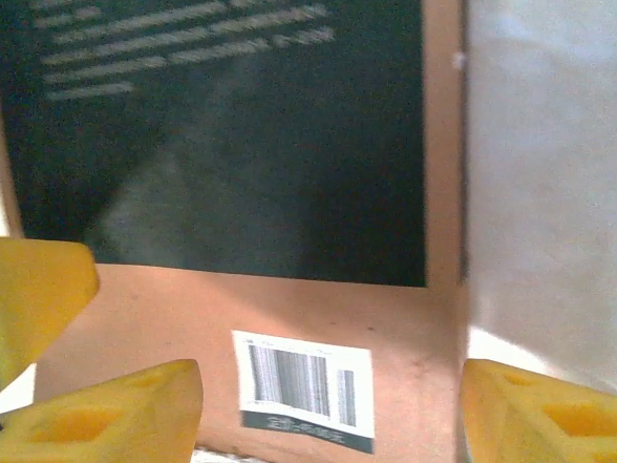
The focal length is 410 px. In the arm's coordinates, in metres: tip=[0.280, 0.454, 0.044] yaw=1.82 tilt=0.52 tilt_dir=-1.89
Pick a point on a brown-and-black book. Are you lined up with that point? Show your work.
Brown-and-black book: at (234, 156)
Spot straight below the gripper: (355, 351)
Gap right in the picture ≈ -0.033 m
Gap up in the picture ≈ 0.050 m
Picture right, in the arm's axes = (cos(yaw), sin(yaw)) = (cos(1.82), sin(1.82)) = (-0.247, 0.969)
Picture up, in the arm's axes = (-sin(yaw), cos(yaw)) = (-0.969, -0.247)
Move = gap right · picture right + gap up · picture up = -0.033 · (-0.247, 0.969) + 0.050 · (-0.969, -0.247) = (-0.040, -0.044) m
New position = tip + move = (0.280, 0.454) + (-0.040, -0.044) = (0.240, 0.410) m
Distance to move = √((-0.040)² + (-0.044)²) = 0.059 m
Lined up (within 0.02 m)? 0.059 ≥ 0.02, so no
